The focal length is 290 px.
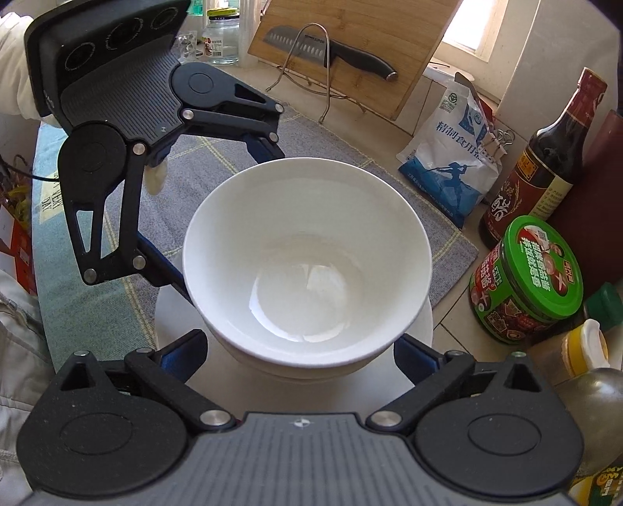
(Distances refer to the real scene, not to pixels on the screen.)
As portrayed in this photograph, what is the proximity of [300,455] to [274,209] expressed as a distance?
0.122m

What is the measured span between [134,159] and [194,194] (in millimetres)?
161

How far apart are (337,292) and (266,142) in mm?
112

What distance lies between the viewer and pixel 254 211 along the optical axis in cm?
14.3

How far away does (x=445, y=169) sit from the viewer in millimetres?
290

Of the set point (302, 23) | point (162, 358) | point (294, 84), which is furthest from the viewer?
point (294, 84)

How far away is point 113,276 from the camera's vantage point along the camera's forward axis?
0.413 ft

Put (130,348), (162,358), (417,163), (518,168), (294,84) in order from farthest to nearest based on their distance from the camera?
1. (294,84)
2. (417,163)
3. (518,168)
4. (130,348)
5. (162,358)

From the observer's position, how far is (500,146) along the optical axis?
0.833 feet

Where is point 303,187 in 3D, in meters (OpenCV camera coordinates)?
(0.001, -0.041, 0.146)

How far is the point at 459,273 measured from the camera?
0.260 metres

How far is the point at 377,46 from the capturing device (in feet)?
0.996

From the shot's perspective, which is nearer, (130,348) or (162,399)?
(162,399)

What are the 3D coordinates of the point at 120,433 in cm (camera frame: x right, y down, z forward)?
(-3.7, 3.4, 4.4)

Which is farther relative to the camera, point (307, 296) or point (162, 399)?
point (307, 296)

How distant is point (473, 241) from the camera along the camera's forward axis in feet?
0.959

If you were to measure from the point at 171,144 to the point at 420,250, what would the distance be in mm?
150

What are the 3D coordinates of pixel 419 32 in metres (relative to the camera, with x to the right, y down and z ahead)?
(0.153, -0.304, 0.260)

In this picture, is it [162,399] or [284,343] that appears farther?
[284,343]

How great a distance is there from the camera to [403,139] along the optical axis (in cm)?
40.5

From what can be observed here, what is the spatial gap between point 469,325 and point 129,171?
28.6 cm

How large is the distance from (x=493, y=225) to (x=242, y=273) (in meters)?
0.282

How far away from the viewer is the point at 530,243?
0.634 ft
